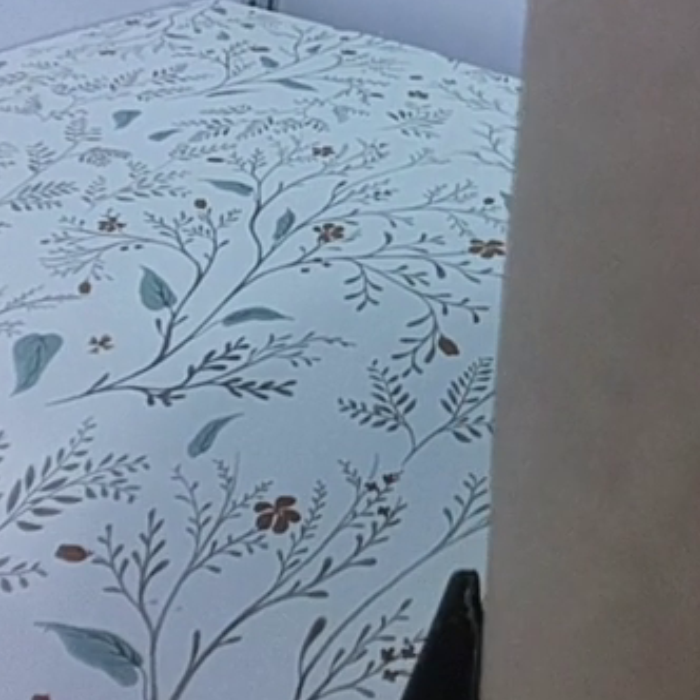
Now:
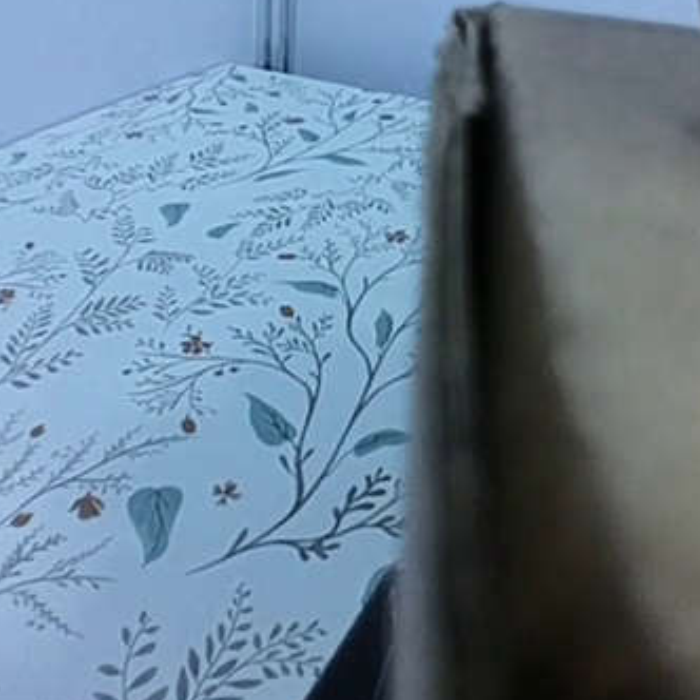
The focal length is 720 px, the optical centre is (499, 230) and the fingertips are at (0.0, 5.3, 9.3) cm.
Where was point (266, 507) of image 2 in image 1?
[131, 358]
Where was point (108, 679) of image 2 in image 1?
out of view
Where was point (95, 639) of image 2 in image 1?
out of view
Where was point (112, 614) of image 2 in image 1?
out of view
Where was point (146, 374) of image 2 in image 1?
[61, 244]
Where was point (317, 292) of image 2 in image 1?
[233, 190]
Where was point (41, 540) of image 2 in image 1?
out of view
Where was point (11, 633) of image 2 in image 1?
out of view
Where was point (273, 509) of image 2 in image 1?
[136, 360]
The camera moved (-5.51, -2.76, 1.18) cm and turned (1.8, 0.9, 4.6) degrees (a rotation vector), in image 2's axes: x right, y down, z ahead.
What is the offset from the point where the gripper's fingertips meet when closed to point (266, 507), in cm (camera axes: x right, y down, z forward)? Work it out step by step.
Match in image 1: (131, 358)
Lens distortion: too large to triangulate
Depth ≈ 22.0 cm
Right of the camera ≈ -7.8 cm
Down from the camera ≈ 9.3 cm
From the fingertips = (right, down, depth) - fingertips = (-7.8, 9.3, 22.0) - (0.0, 5.3, 9.3) = (-7.8, 4.0, 12.7) cm
Between the fingers? no
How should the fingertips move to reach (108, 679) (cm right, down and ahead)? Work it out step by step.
Match in image 1: out of view, so can't triangulate
Depth ≈ 15.1 cm
Right of the camera ≈ -10.7 cm
Down from the camera ≈ 12.4 cm
From the fingertips = (right, down, depth) - fingertips = (-10.7, 12.4, 15.1) - (0.0, 5.3, 9.3) = (-10.7, 7.1, 5.8) cm
Between the fingers? no
